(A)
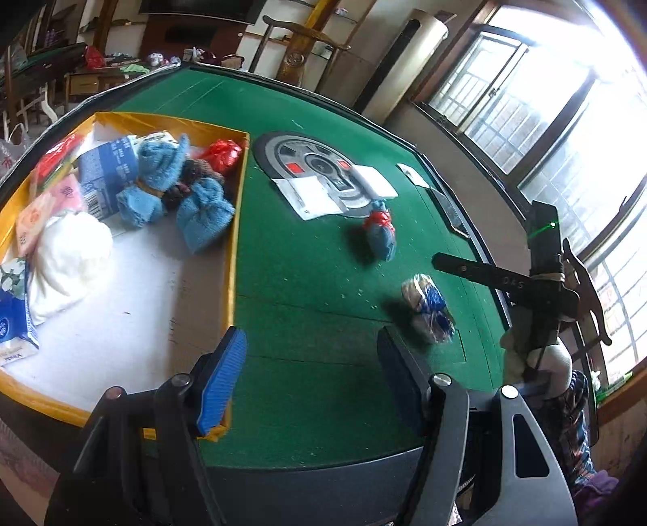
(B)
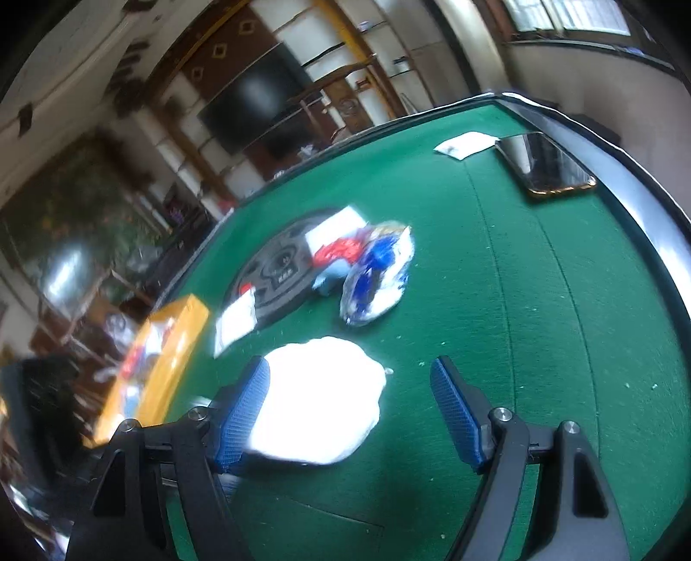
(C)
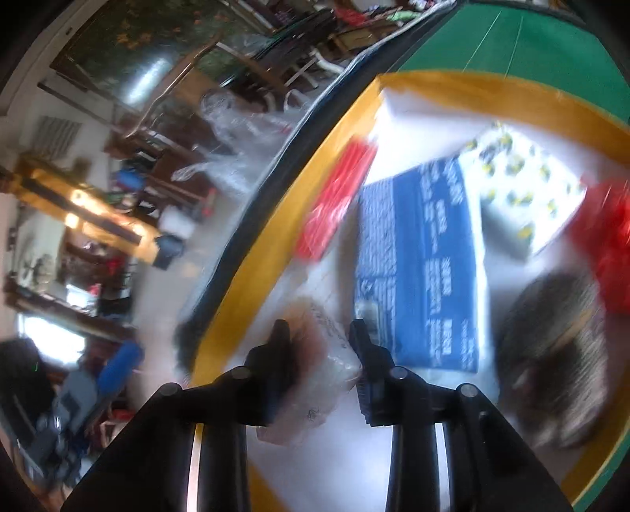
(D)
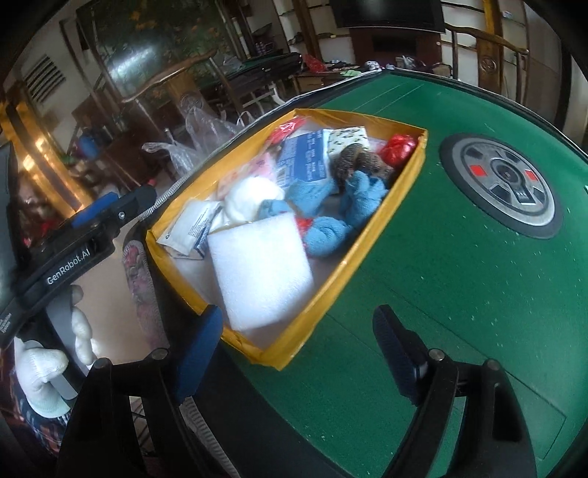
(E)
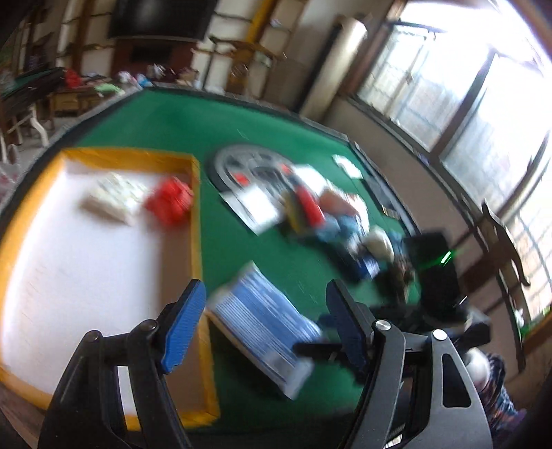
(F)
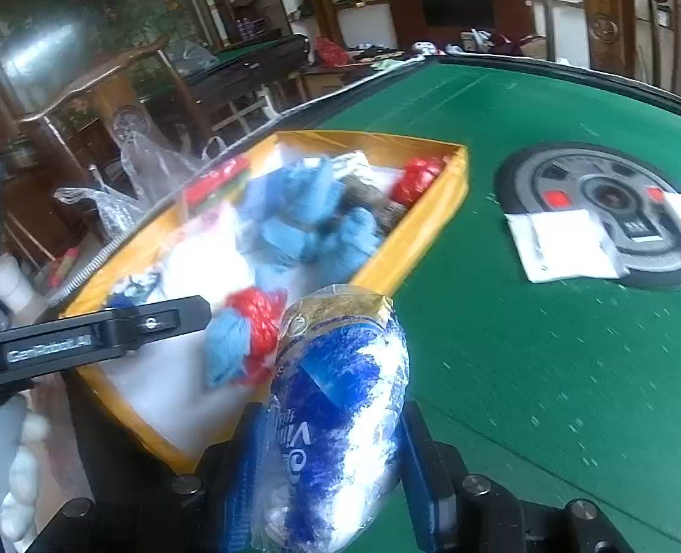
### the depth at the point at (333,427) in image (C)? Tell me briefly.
4.2 in from the camera.

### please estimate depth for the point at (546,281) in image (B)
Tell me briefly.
5.9 in from the camera.

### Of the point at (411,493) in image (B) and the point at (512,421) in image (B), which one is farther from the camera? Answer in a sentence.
The point at (411,493) in image (B) is further away.

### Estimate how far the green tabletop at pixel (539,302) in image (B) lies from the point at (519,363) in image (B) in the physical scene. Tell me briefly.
Looks like 1.8 in.

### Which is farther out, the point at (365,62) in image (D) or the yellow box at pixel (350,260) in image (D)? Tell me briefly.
Farther: the point at (365,62) in image (D)

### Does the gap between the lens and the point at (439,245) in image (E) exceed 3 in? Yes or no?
yes

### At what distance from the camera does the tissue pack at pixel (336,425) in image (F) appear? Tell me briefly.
3.7 in from the camera.

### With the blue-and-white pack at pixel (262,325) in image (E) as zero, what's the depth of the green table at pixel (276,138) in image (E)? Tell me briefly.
About 13.6 in further away.

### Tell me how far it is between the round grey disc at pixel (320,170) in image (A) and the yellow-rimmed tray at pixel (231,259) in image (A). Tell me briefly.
Close to 10.5 in.

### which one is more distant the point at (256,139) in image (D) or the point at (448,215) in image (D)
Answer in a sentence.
The point at (256,139) in image (D) is further away.

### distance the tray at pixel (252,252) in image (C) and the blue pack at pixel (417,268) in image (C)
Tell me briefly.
Approximately 4.0 in.

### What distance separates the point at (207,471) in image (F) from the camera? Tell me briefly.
Around 3.0 in.

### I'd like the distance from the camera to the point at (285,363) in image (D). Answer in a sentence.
That's 6.2 in.

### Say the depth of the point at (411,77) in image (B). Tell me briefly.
Roughly 61.0 in.

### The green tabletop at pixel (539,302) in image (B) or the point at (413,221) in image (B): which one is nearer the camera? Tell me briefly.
The green tabletop at pixel (539,302) in image (B), it seems.

